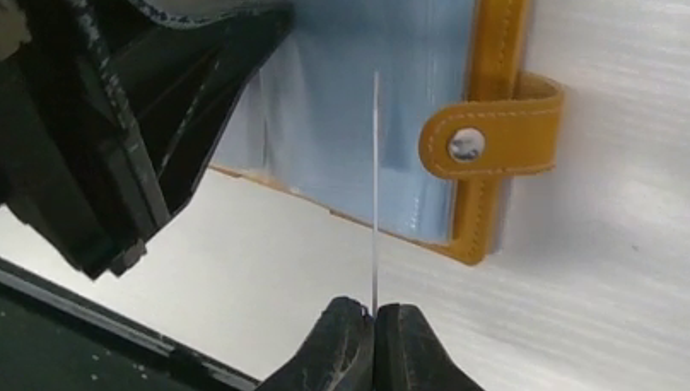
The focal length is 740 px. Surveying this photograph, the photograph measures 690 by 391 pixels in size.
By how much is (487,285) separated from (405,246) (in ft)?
0.102

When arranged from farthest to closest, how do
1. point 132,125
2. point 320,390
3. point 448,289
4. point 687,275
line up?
point 448,289 → point 687,275 → point 132,125 → point 320,390

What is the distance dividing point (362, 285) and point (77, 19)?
156 mm

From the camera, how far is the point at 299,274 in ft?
0.926

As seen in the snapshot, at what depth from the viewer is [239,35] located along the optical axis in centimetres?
21.2

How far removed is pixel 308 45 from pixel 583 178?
3.75 inches

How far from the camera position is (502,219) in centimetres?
22.4

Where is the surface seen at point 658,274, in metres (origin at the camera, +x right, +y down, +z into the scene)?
(0.088, 0.022, 0.200)

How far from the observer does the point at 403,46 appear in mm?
220

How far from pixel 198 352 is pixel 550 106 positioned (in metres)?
0.212

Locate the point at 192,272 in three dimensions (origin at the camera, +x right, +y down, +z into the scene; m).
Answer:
(-0.065, 0.033, 0.320)

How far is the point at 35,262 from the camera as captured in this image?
39.2 cm

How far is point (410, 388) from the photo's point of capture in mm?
92

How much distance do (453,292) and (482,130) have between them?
7.2 centimetres

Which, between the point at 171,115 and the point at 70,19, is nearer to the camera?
the point at 70,19

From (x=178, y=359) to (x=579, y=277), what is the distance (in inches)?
8.29

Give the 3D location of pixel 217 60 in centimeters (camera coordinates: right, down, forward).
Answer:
(-3.5, -3.7, 20.7)

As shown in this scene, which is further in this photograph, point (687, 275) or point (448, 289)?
point (448, 289)

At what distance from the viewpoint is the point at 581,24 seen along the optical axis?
7.53 inches

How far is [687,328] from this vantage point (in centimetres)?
20.0

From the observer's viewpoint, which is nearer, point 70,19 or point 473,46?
point 70,19

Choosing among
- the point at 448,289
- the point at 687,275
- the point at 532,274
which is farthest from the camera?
the point at 448,289

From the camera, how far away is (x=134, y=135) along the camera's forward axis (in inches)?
6.61
